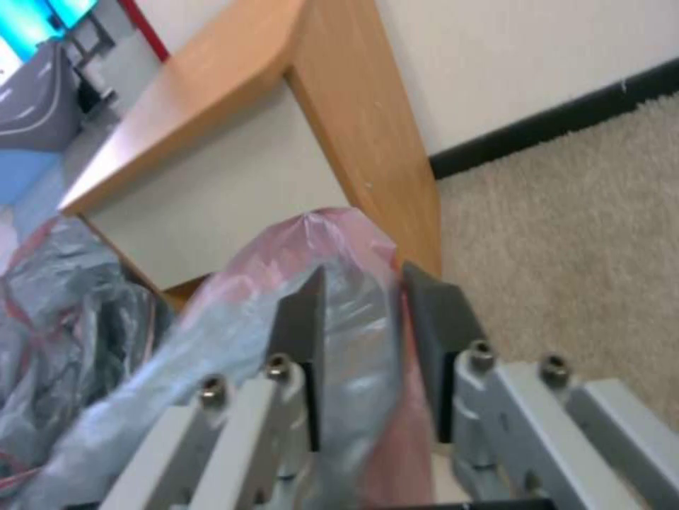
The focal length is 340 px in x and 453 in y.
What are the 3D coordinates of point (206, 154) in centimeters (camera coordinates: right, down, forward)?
(-15.0, -8.7, 38.6)

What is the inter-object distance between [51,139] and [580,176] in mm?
5568

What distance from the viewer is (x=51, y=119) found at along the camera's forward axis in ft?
13.962

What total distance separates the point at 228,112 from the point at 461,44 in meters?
0.488

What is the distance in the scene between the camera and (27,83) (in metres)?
4.051

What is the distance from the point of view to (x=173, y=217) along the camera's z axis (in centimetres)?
46.9

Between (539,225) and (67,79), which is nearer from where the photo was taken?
(539,225)

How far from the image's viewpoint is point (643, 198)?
1.845 ft

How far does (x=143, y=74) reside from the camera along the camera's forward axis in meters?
1.010

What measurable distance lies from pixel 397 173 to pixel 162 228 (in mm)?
346

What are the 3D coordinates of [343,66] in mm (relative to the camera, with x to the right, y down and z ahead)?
(4, -167, 401)

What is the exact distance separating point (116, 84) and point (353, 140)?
970mm

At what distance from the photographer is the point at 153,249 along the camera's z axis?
52.0 centimetres

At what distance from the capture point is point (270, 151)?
1.211 ft

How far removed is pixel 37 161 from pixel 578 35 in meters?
5.571

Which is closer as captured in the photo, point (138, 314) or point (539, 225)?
point (539, 225)

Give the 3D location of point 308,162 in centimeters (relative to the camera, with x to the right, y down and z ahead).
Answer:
(-3.4, -7.6, 37.0)

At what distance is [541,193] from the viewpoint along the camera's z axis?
2.187ft

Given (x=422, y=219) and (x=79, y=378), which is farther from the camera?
(x=79, y=378)

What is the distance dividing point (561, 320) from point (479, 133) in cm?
34.6

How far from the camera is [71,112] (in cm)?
448.5

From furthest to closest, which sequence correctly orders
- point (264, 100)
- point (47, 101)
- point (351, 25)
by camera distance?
point (47, 101) → point (351, 25) → point (264, 100)

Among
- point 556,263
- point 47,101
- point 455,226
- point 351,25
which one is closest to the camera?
point 351,25
